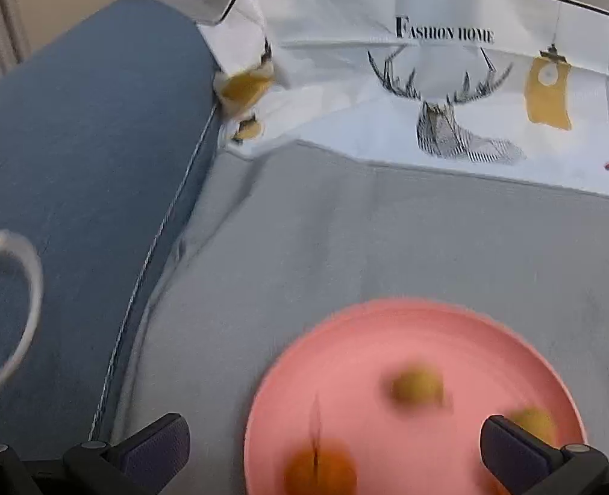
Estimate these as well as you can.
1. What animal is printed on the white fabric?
An antlered deer
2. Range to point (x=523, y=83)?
50.7cm.
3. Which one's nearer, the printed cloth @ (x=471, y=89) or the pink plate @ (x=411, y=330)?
The pink plate.
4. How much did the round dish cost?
Can't tell from the photo
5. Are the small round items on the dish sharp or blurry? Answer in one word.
Blurry
